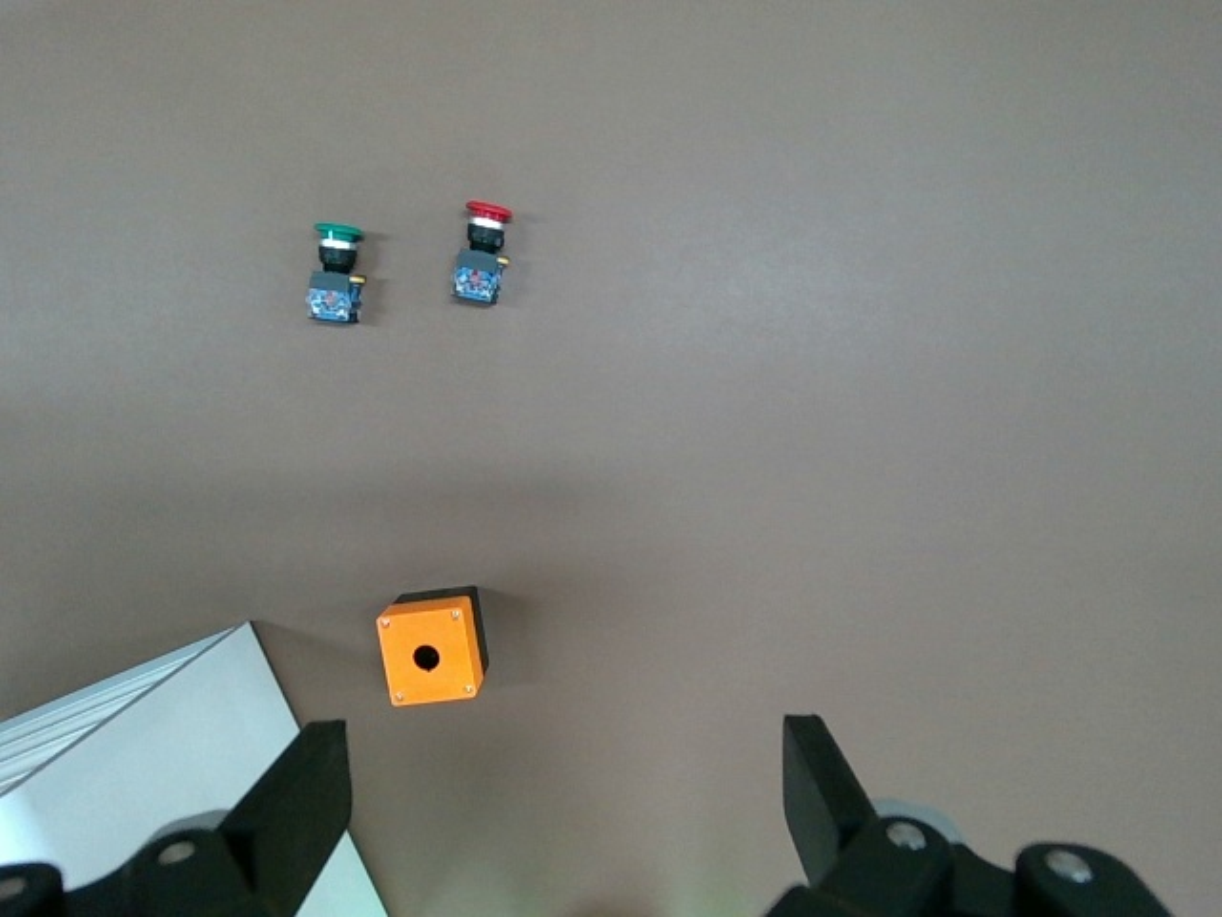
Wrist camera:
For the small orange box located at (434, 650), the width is 8.4 centimetres.
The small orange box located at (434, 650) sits 61.6 centimetres from the camera.
